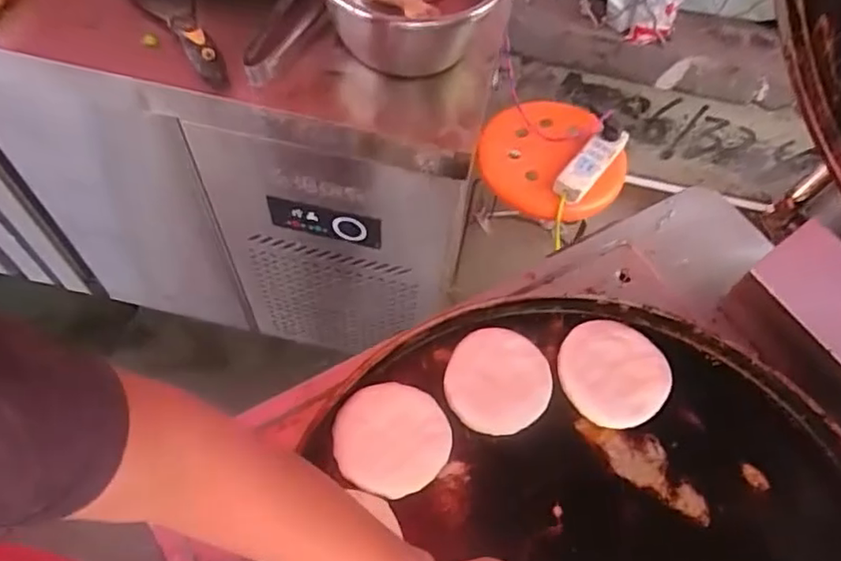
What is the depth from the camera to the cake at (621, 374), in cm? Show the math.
Opposite edges: (557, 373), (672, 373)
True size across the view ≈ 11.8 cm
Apparent size = 672 - 557 = 115 px
Focal length ≈ 620 px
Distance from the camera = focal length · true size / apparent size = 620 · 11.8 / 115 = 63.6 cm
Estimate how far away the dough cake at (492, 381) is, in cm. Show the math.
Opposite edges: (443, 381), (553, 382)
True size across the view ≈ 11.1 cm
Apparent size = √((553 - 443)² + (382 - 381)²) = 110 px
Distance from the camera = focal length · true size / apparent size = 620 · 11.1 / 110 = 62.6 cm
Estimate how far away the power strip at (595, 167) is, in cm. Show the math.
Opposite edges: (623, 131), (561, 201)
True size across the view ≈ 17.2 cm
Apparent size = √((623 - 561)² + (201 - 131)²) = 94 px
Distance from the camera = focal length · true size / apparent size = 620 · 17.2 / 94 = 113.4 cm
